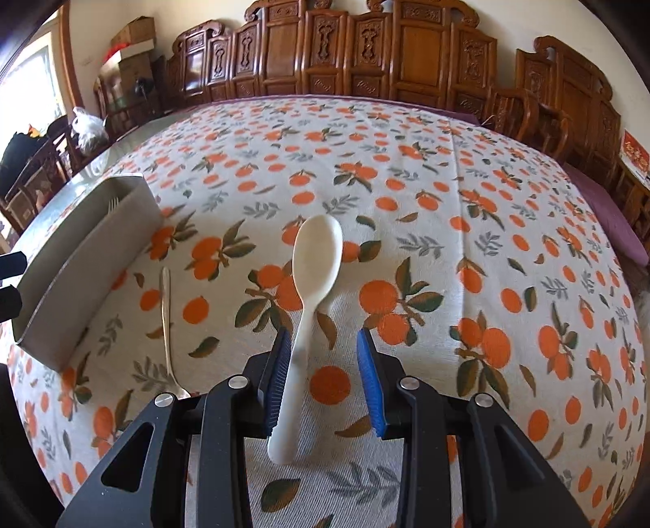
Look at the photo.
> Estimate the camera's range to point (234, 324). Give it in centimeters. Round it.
Roughly 15 centimeters from the viewpoint.
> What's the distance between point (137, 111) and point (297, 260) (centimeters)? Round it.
Looks like 196 centimeters.
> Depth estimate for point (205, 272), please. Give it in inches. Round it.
Roughly 7 inches.
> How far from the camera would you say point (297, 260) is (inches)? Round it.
It's roughly 6 inches from the lens.
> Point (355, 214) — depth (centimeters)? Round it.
It's roughly 21 centimeters from the lens.
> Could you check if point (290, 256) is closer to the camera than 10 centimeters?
No
